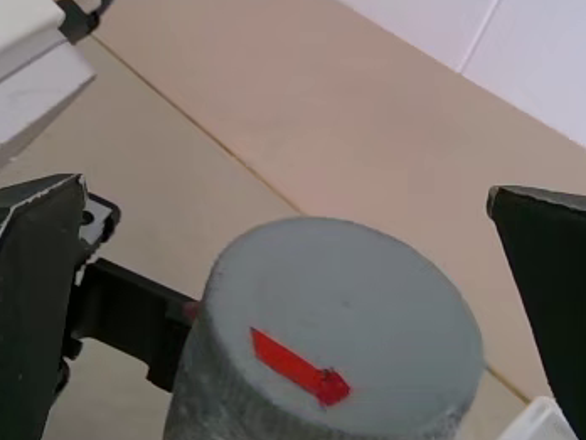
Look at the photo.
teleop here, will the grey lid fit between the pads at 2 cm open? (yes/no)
No
